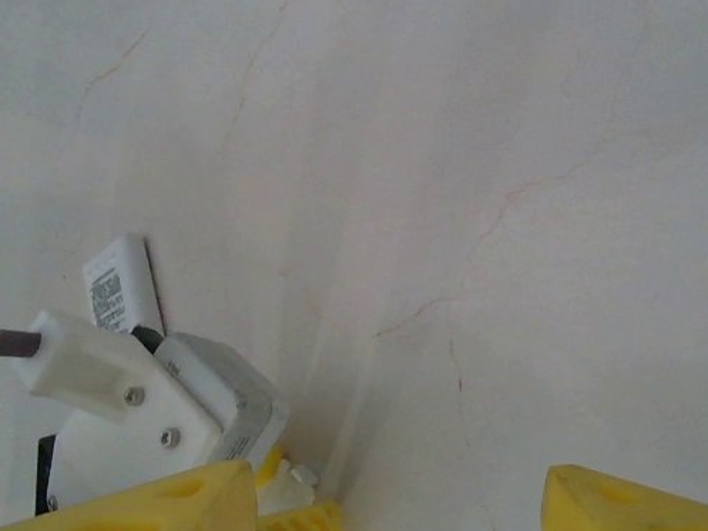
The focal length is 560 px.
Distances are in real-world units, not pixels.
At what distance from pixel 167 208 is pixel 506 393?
22.6cm

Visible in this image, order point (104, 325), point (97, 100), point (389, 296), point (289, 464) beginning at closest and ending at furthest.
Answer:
point (389, 296) < point (289, 464) < point (104, 325) < point (97, 100)

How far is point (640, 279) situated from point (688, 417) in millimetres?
47

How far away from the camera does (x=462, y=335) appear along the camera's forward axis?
21.9 cm

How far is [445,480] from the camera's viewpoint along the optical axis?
0.218 m

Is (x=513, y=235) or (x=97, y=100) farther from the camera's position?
(x=97, y=100)

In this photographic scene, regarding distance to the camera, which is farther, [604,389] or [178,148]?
[178,148]

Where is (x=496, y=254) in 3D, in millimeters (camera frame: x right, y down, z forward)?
(55, -4, 213)

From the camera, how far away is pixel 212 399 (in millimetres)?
158

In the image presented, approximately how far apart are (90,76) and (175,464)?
0.330 m

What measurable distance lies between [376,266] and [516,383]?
0.078m

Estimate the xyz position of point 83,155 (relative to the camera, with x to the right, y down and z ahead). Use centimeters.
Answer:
(-18.4, -7.4, 39.6)

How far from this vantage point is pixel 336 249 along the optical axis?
0.259 metres

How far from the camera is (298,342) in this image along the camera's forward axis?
0.882 feet

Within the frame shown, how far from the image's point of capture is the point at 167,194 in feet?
1.105

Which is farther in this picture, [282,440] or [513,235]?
[282,440]

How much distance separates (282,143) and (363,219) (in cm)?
6.6

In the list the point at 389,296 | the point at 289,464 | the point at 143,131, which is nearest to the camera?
the point at 389,296

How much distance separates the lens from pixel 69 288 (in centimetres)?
39.6

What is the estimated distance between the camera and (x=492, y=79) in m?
0.219

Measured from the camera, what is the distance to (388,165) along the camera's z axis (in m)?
0.246

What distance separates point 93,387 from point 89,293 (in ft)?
0.673

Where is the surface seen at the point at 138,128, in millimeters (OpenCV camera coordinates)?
(-133, -84, 359)
